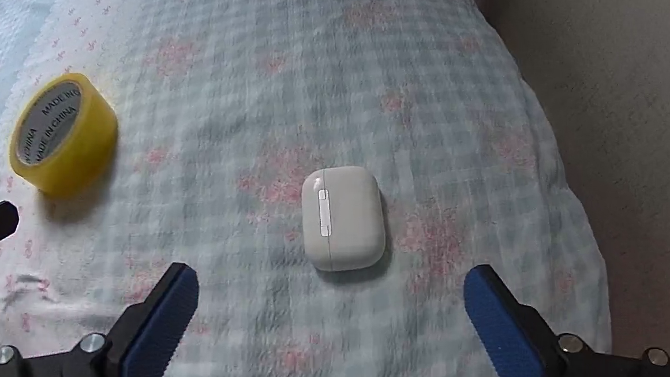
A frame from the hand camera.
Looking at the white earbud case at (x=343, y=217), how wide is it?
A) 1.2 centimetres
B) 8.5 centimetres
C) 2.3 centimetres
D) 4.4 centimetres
D
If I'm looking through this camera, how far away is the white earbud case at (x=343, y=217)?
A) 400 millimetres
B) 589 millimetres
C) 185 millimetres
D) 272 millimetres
C
